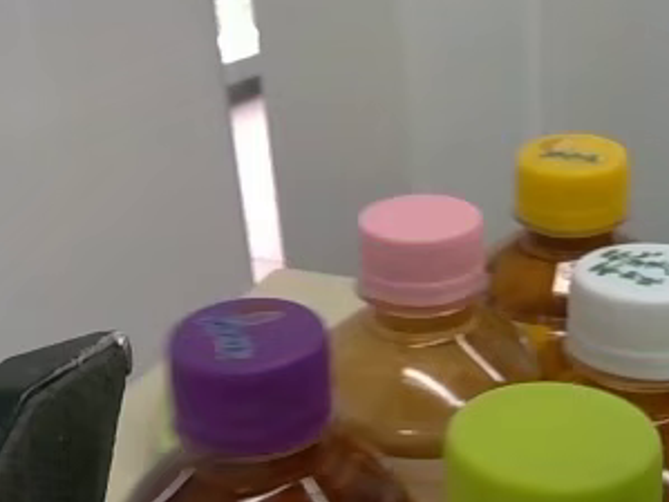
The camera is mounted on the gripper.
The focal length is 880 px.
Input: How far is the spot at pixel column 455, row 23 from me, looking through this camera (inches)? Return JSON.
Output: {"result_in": 37.4}
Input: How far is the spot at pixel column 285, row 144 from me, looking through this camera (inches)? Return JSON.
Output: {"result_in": 42.1}
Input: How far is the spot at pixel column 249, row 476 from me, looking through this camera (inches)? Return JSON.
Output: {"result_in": 6.7}
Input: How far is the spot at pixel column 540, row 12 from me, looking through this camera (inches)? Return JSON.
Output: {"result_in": 36.6}
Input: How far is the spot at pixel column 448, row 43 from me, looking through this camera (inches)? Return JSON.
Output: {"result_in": 37.6}
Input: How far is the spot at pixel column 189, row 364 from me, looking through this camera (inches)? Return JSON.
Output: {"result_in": 6.6}
